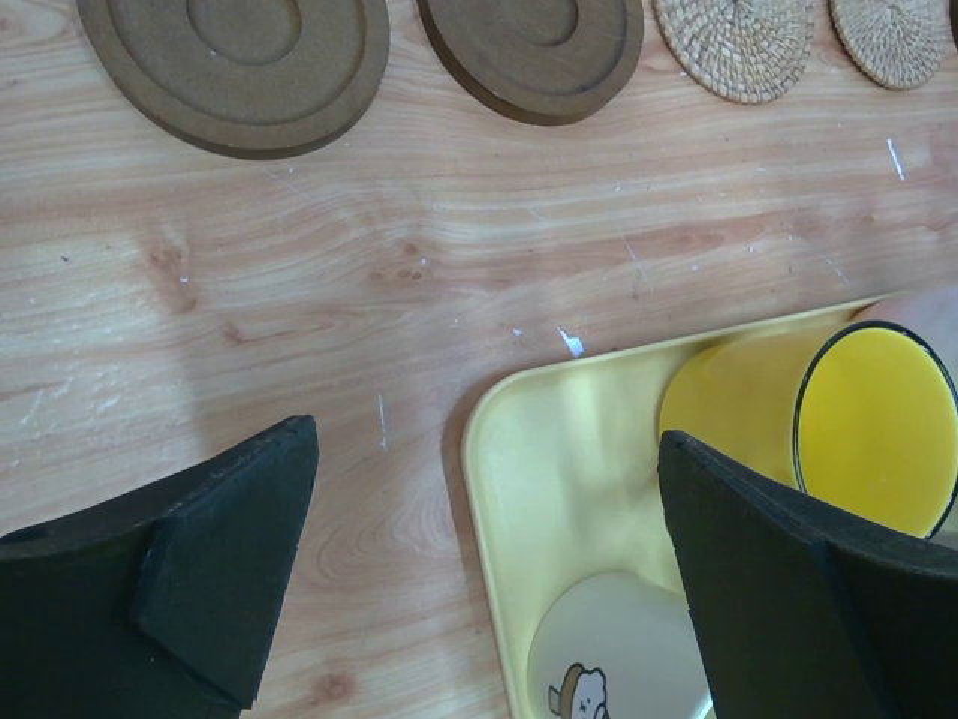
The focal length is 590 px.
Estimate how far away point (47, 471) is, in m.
0.197
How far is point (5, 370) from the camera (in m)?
0.194
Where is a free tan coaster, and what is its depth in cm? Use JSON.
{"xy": [247, 78], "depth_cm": 21.9}
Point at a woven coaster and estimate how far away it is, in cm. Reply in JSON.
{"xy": [743, 48], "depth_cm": 30.8}
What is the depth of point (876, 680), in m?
0.066
